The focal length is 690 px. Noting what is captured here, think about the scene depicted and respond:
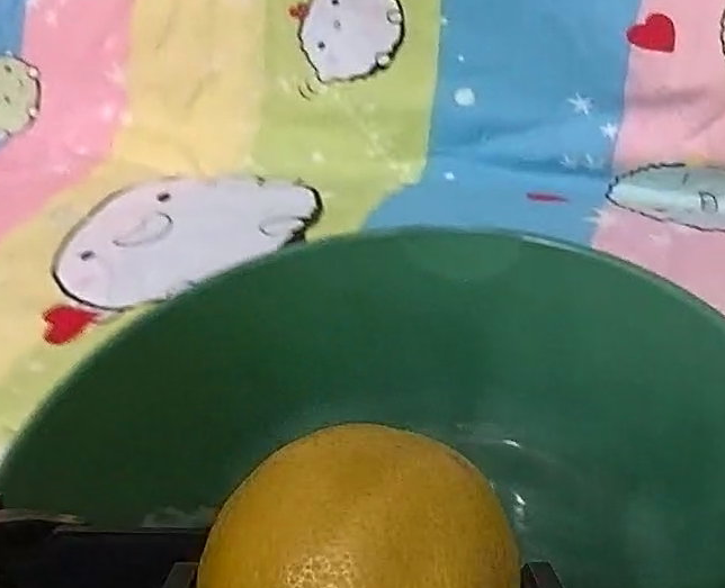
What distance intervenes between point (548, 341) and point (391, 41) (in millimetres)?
286

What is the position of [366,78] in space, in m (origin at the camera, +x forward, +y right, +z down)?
(0.447, 0.003, -0.144)

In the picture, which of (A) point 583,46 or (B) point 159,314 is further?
(A) point 583,46

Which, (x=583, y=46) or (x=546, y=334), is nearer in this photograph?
(x=546, y=334)

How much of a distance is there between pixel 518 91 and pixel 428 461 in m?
0.356

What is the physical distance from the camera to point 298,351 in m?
0.229

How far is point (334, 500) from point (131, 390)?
0.122 m

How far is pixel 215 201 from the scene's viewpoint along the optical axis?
1.412ft

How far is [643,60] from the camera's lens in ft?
1.177

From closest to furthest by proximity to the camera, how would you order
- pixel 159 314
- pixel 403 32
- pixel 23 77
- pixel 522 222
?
1. pixel 159 314
2. pixel 522 222
3. pixel 403 32
4. pixel 23 77

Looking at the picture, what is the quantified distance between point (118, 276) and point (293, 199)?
0.369ft

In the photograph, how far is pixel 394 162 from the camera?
45.7 centimetres

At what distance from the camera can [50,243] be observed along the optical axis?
1.390 ft

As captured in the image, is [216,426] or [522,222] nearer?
[216,426]

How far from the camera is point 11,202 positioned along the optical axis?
1.589 feet

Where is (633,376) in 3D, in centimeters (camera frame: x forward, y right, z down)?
(19.8, 8.2, 2.3)

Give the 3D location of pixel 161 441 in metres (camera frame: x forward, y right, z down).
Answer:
(0.205, -0.062, 0.045)

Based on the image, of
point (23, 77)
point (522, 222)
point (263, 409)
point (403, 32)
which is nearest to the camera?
point (263, 409)

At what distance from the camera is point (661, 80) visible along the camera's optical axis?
0.357 meters

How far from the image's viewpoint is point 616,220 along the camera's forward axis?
35.8cm

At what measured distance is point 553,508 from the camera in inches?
8.35

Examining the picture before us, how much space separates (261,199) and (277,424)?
0.217 meters

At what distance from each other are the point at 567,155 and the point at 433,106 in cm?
9.1
